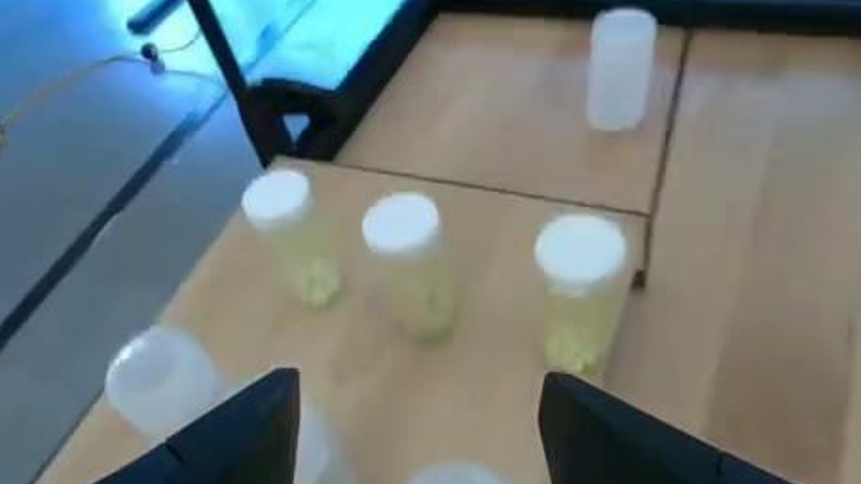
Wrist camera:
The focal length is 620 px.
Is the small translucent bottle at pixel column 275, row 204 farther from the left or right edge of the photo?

right

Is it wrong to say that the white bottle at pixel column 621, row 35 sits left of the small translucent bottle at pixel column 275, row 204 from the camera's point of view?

yes

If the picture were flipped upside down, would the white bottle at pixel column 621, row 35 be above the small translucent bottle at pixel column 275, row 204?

no

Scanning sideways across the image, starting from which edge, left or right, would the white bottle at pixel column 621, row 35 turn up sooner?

right

